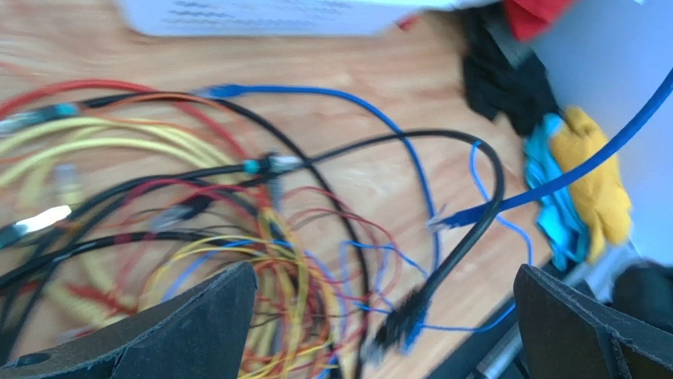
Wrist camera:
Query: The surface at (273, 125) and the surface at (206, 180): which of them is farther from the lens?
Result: surface at (273, 125)
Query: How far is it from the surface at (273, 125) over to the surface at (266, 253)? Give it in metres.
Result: 0.128
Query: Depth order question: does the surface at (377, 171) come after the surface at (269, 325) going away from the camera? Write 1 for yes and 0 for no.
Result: 1
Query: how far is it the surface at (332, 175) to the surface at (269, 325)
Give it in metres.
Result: 0.156
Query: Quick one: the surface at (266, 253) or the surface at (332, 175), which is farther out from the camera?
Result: surface at (332, 175)
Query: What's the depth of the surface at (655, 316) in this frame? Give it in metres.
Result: 0.390
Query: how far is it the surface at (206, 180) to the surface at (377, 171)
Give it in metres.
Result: 0.175
